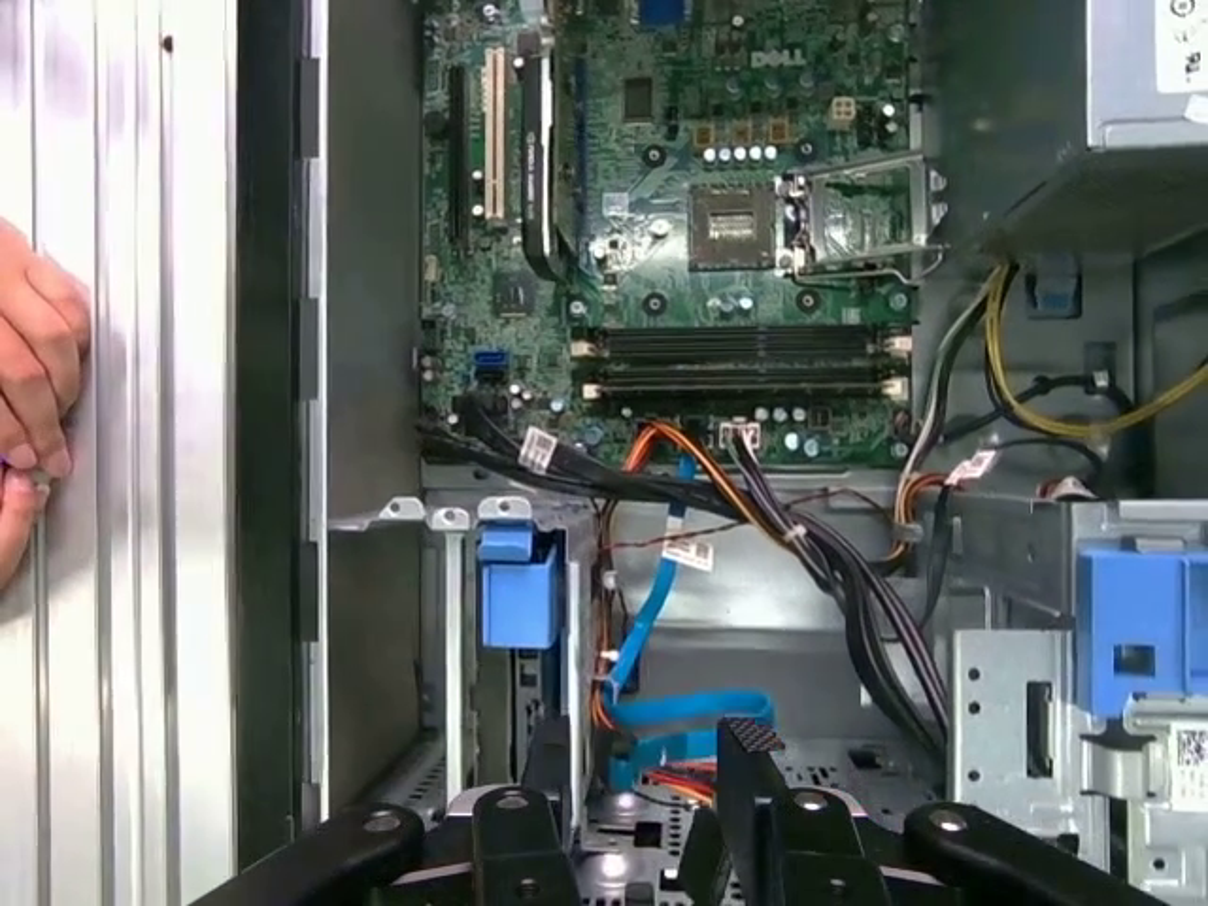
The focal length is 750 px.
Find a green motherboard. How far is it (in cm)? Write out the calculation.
Position in the image: (669, 234)
Opposite edges: (425, 234), (912, 234)
Size in the image = 912 - 425 = 487 px
Physical size ~ 24.3 cm
Distance = focal length * physical size / size in the image = 750 * 24.3 / 487 = 37.4 cm
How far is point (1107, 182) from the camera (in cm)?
24.6
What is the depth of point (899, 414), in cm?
35.4
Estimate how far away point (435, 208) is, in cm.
38.8
